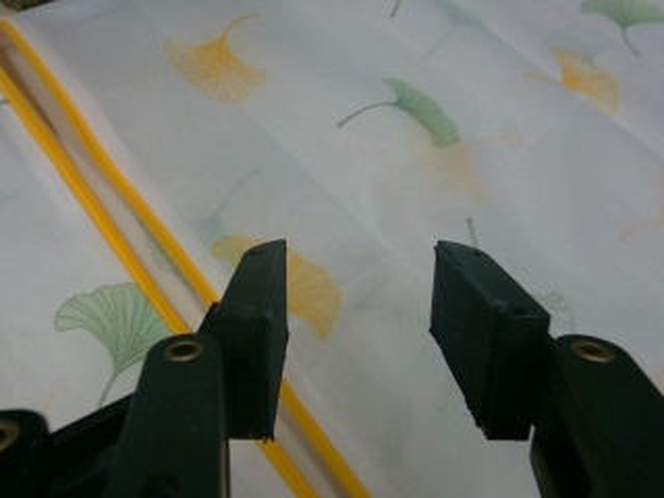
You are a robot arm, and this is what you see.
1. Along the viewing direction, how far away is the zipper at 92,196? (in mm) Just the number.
175
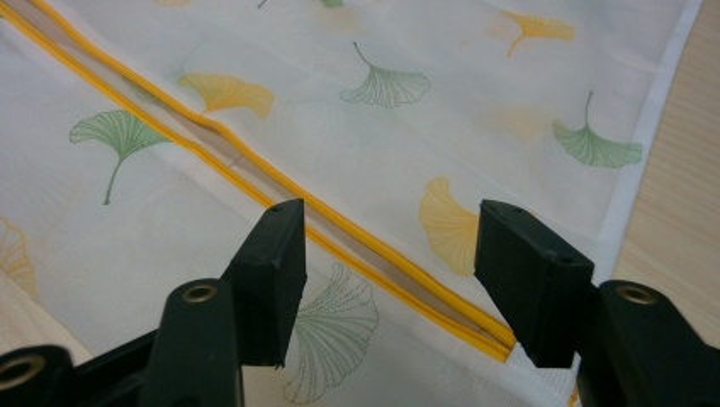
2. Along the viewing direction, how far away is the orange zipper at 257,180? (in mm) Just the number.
176
